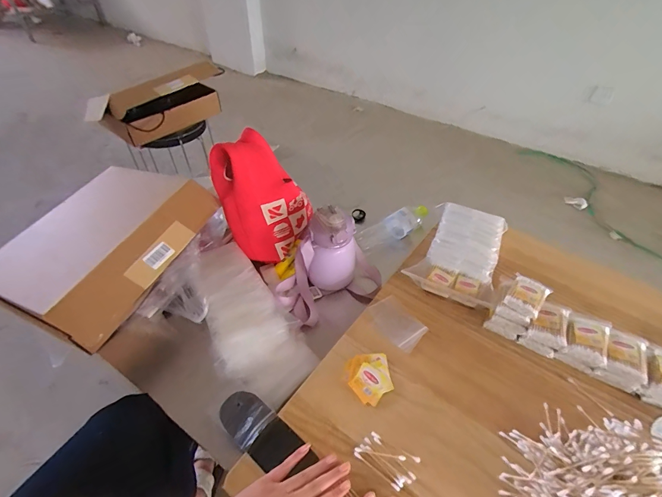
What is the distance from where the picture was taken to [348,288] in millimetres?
760

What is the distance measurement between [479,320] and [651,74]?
2.11 m

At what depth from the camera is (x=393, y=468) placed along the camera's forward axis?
469 mm

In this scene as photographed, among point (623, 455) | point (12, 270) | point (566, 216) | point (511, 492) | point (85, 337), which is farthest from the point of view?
point (566, 216)

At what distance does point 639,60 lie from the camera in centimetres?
185.5

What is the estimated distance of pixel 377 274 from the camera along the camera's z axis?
30.02 inches

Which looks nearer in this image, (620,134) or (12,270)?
(12,270)

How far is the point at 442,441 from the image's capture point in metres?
0.50

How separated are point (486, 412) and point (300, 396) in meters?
0.29

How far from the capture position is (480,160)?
2.07 meters

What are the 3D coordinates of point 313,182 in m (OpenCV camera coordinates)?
(-0.059, -0.221, 1.142)

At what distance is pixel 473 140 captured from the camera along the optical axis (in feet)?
6.76

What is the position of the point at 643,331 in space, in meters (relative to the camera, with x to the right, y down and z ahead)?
(0.609, 0.161, 0.661)

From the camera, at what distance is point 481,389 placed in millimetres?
549

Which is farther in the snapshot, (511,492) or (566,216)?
(566,216)

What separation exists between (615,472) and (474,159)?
194.0 centimetres

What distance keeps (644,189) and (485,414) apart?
2031mm

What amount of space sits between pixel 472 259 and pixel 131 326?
676mm

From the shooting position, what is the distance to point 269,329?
61.7 centimetres

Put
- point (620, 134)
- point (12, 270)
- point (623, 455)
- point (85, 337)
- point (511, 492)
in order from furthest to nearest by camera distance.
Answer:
point (620, 134) > point (12, 270) > point (85, 337) > point (511, 492) > point (623, 455)

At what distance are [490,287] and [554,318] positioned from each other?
0.365 ft

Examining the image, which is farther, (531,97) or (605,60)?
(531,97)

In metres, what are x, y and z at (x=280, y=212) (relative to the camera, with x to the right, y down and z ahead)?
(-0.107, -0.075, 0.713)
